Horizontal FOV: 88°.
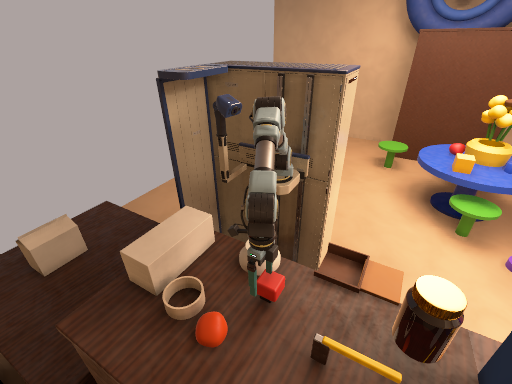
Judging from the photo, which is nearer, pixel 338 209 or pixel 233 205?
pixel 233 205

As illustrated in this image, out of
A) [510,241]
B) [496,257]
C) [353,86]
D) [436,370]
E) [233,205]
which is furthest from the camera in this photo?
[510,241]

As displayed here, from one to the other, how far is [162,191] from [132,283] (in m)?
2.411

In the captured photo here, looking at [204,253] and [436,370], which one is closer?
[436,370]

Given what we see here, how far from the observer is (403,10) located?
11.946ft

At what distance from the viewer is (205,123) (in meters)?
1.524

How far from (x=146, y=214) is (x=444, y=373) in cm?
266.1

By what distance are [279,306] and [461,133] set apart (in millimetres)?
3842

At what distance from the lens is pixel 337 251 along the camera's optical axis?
1012 mm

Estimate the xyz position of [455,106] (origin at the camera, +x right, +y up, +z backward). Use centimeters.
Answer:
(250.5, 107.3, -333.8)

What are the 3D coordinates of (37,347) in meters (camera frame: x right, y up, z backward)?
(-0.827, -0.588, -1.006)

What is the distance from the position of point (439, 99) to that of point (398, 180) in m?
1.174

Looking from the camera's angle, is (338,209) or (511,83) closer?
(338,209)

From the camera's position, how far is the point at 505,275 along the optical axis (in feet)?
6.592

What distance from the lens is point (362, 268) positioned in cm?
96.2

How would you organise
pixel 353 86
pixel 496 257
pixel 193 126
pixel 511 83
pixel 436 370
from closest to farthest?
pixel 436 370, pixel 353 86, pixel 193 126, pixel 496 257, pixel 511 83

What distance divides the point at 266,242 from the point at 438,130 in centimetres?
388.5

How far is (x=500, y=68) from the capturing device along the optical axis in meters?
2.986

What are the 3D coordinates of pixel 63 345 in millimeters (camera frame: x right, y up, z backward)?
(-732, -584, -1011)

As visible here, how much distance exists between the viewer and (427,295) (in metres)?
0.607

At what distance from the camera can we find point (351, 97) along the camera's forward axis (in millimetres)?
1266

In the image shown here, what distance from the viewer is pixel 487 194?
3017mm

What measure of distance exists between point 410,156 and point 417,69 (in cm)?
116.1
